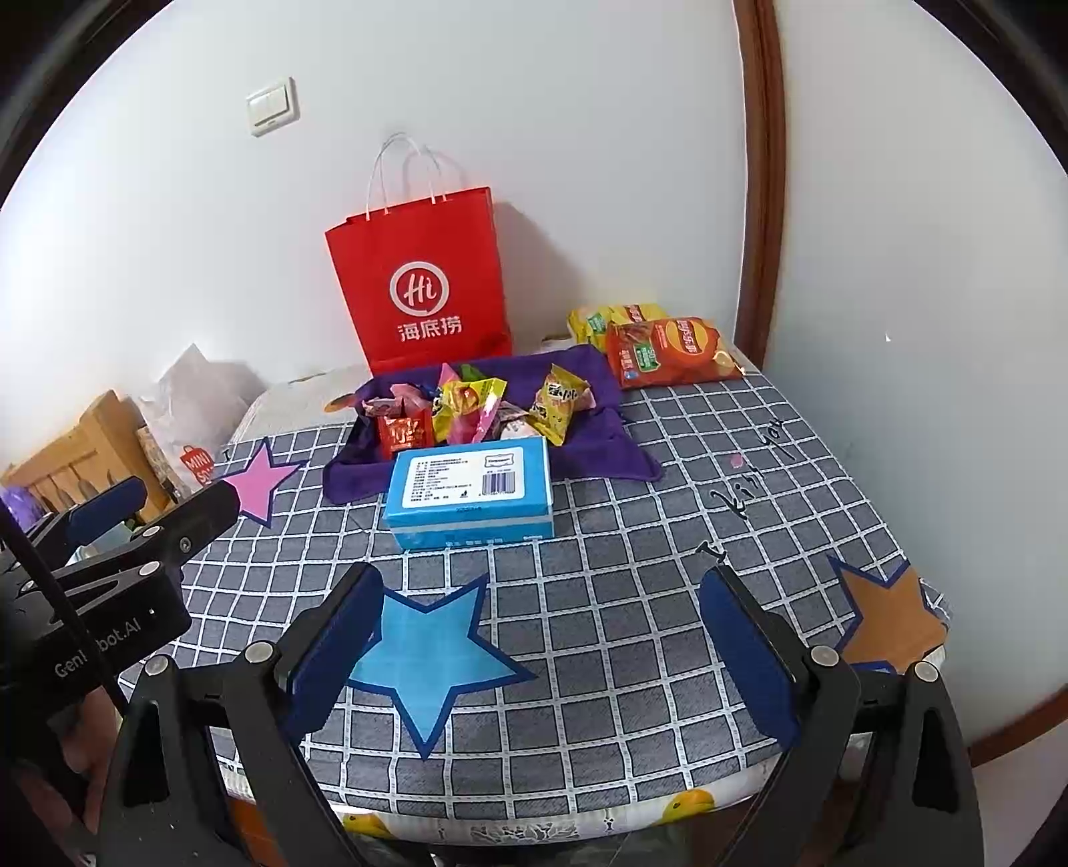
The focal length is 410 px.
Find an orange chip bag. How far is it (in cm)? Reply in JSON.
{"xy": [667, 351], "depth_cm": 54.3}
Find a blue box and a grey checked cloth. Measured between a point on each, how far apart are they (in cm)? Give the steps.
Blue box: pixel (470, 490), depth ≈ 36.6 cm
Grey checked cloth: pixel (635, 567), depth ≈ 35.6 cm
Gap across the image ≈ 16.4 cm
Depth gap = 36.6 − 35.6 = 1.0 cm
Distance = √(gap across the image² + depth gap²) = √(16.4² + 1.0²) = 16.4 cm
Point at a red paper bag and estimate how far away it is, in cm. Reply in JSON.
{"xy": [420, 286], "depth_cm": 51.5}
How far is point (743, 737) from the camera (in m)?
0.23
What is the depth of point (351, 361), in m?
0.70
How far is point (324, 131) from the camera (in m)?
0.42
